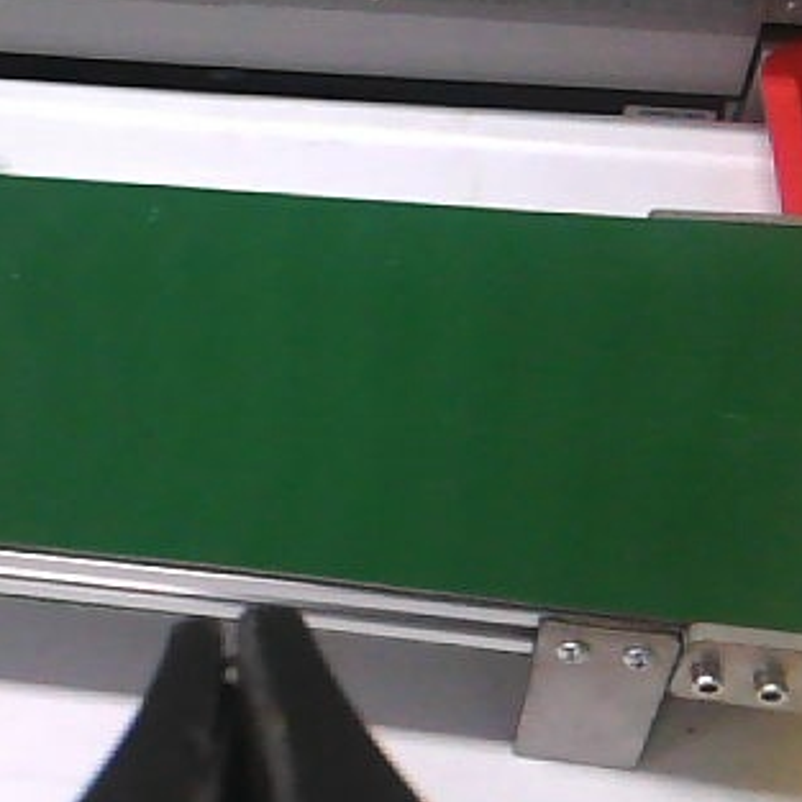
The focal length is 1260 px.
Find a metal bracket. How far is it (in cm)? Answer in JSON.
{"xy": [595, 690], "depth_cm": 32.2}
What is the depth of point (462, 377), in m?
0.360
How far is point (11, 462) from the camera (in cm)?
34.5
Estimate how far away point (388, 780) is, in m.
0.084
